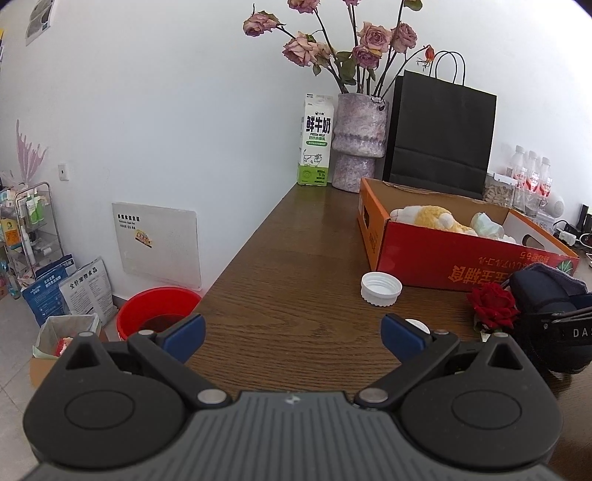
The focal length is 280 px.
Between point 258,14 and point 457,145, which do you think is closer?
point 258,14

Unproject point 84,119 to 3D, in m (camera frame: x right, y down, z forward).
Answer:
(-0.902, -0.552, 0.838)

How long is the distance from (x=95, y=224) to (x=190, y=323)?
50.64 inches

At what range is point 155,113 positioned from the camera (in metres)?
0.785

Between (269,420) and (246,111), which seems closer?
(269,420)

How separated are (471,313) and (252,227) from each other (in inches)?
29.00

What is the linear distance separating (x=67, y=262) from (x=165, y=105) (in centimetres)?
100.1

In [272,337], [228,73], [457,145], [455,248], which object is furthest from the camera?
[228,73]

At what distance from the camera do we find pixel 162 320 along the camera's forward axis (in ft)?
3.282

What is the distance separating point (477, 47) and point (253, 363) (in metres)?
0.928

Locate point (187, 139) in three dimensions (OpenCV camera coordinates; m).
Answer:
(-0.348, -0.353, 0.808)

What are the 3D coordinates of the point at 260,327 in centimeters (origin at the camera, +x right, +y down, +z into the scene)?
(-2.7, 6.6, 22.1)

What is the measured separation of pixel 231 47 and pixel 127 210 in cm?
72.7

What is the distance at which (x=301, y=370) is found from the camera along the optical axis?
0.184 meters

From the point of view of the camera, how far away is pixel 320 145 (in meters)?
0.652

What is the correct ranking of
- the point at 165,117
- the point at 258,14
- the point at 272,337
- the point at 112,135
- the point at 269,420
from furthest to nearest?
the point at 112,135 > the point at 165,117 > the point at 258,14 > the point at 272,337 > the point at 269,420

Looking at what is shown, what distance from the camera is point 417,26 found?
1.734ft

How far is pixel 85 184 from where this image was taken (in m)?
0.969

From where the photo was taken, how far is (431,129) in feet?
1.860

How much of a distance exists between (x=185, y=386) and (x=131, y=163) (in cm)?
106.8

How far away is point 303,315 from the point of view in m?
0.241

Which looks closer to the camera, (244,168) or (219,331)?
(219,331)

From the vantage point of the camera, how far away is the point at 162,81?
2.407ft
